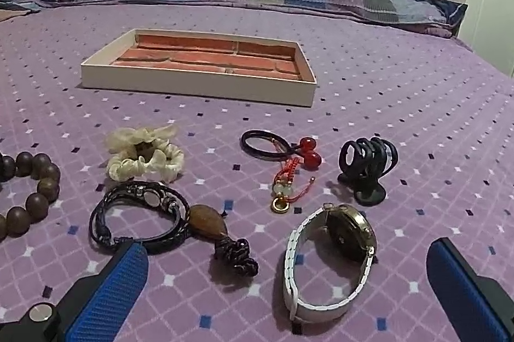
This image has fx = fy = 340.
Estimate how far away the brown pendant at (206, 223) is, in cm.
22.7
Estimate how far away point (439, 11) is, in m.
1.344
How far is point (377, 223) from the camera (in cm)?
25.4
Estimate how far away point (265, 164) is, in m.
0.307
